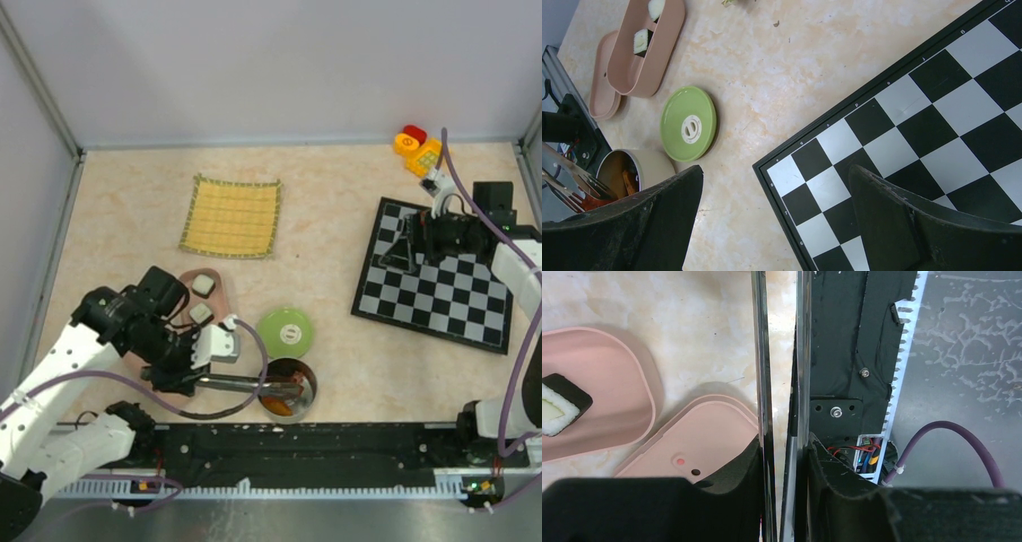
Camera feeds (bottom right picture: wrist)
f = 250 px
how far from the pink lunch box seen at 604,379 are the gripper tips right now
193 millimeters.
